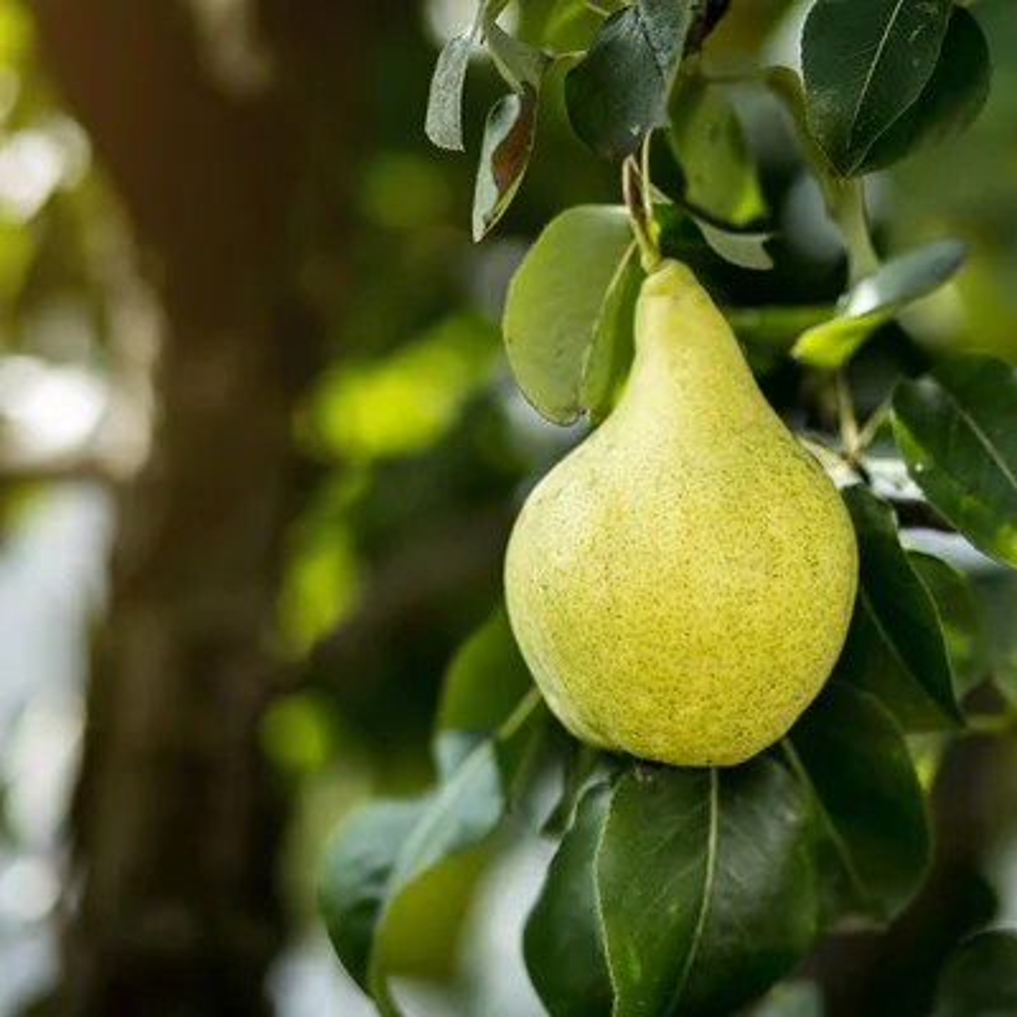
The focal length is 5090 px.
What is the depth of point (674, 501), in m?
1.017
